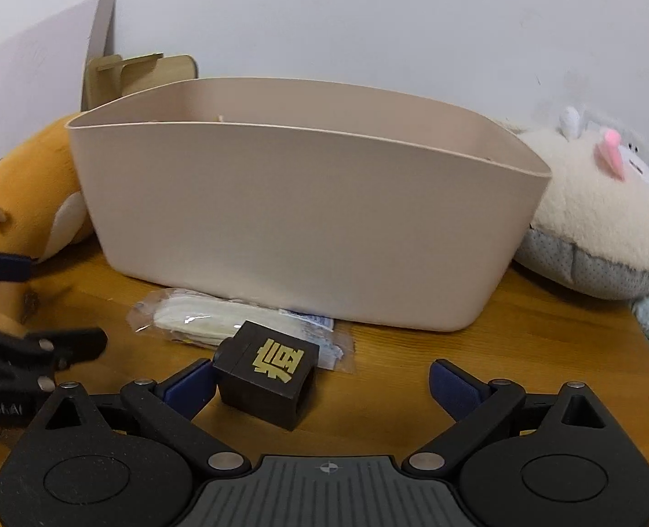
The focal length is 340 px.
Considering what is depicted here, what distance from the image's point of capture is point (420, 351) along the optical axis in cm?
19.6

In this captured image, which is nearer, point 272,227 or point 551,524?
point 551,524

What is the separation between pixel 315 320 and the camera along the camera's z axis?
0.195m

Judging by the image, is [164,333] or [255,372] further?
[164,333]

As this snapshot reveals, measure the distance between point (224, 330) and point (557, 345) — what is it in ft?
0.755

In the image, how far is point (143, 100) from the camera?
0.791 feet

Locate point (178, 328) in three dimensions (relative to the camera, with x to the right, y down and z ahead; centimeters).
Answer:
(-7.8, 3.4, 16.9)

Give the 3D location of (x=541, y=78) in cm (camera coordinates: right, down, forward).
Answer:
(30.8, -27.2, 36.4)

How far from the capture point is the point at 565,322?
0.752 ft

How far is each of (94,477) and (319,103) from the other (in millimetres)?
329

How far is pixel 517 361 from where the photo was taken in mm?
193

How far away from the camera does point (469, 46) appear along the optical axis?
37.0 cm

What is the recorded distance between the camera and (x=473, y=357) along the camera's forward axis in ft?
0.640

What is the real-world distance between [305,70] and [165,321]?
0.410 m

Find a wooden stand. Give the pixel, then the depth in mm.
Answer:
(147, 73), 416 mm

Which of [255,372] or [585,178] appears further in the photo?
[585,178]

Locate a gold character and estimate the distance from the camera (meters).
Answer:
[271, 371], 0.129 meters

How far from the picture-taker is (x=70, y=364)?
0.121 meters

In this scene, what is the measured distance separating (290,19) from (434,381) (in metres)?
0.485
